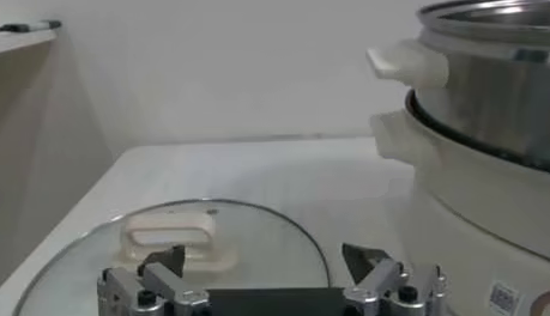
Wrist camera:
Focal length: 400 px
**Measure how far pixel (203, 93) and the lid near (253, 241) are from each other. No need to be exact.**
~13 inches

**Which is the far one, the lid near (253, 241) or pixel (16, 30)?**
Pixel (16, 30)

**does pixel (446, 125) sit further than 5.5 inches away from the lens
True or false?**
True

